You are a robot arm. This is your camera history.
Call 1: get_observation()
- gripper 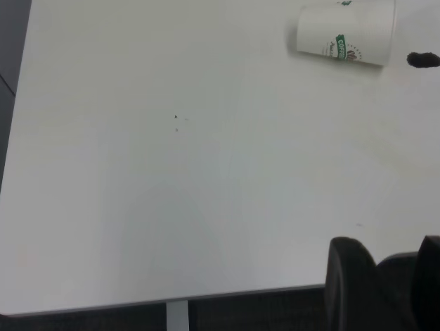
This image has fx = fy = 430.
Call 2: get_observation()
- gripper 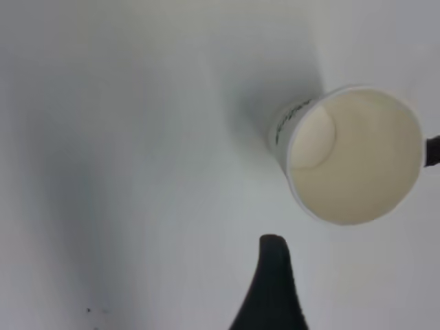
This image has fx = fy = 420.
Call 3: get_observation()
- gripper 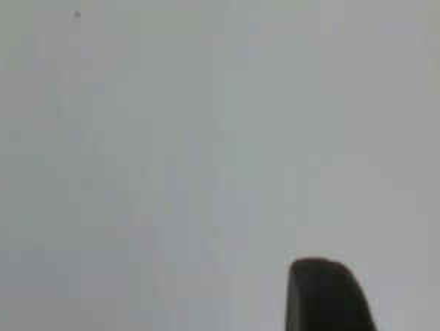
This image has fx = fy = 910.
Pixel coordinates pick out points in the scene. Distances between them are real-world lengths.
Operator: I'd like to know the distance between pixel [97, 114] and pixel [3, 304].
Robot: 120 mm
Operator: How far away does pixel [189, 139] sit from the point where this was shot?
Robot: 518 mm
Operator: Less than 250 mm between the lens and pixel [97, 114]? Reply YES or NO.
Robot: NO
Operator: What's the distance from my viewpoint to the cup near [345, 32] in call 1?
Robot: 549 mm
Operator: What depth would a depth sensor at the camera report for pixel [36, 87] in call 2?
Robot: 337 mm
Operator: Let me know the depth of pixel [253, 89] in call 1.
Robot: 581 mm
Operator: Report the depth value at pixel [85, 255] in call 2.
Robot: 377 mm
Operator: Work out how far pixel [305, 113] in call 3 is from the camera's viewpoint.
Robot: 529 mm
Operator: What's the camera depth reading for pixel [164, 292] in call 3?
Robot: 483 mm
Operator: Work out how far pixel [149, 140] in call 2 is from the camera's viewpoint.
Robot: 359 mm
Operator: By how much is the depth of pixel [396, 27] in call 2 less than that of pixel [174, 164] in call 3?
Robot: 151 mm
